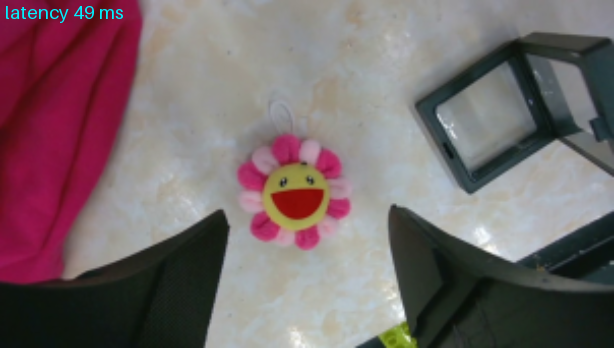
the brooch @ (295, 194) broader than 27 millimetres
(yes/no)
Yes
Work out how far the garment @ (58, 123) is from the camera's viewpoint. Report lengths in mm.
Around 158 millimetres.
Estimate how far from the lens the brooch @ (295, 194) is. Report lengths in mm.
It's roughly 182 millimetres from the lens.
